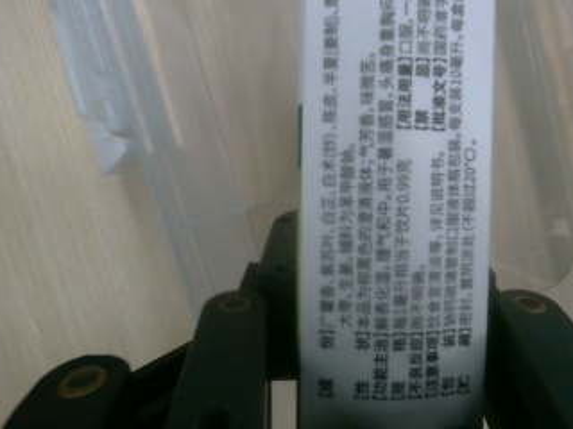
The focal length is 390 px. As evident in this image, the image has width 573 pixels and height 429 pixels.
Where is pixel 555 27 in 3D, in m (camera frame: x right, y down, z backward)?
(0.145, -0.101, -0.195)

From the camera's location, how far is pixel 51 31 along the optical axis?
0.206 meters

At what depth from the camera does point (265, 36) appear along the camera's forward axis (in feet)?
0.664

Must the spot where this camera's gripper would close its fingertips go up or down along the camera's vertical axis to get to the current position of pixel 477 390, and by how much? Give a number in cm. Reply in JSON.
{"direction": "down", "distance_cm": 2.5}

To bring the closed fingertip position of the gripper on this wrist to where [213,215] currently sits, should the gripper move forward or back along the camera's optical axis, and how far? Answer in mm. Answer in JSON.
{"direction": "forward", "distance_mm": 102}

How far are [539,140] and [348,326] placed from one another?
198 millimetres

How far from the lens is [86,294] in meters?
0.219

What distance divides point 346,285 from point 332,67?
0.036 meters

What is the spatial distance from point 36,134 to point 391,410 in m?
0.220

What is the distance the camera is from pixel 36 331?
222 millimetres

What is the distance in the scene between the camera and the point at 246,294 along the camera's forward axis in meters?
0.078

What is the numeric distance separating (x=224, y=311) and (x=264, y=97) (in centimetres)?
15.5

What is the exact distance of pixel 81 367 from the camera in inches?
2.56

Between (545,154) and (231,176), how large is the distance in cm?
17.2

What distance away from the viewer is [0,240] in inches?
8.56

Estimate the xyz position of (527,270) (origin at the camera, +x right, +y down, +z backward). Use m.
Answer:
(0.137, 0.032, -0.209)

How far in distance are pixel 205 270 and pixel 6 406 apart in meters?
0.133

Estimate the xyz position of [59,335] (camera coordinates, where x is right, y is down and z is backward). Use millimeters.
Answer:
(-122, 66, -222)

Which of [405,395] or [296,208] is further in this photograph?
[296,208]

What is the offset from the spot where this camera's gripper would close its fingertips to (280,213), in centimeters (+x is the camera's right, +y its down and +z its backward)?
(-2.2, -0.7, -10.1)

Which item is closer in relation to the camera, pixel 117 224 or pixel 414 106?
pixel 414 106

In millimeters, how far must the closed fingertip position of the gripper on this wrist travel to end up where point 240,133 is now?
117

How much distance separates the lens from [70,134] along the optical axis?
0.211 meters

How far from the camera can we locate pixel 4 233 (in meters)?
0.217
